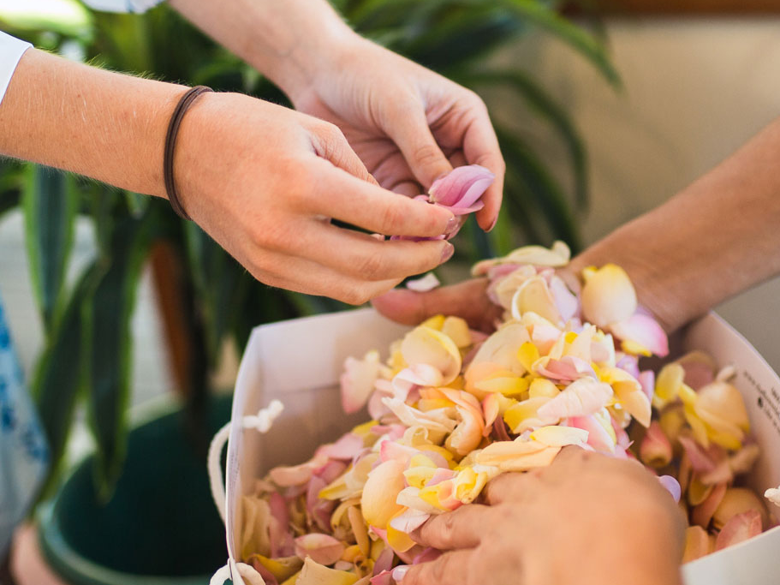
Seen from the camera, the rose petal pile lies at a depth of sixty-six centimetres.
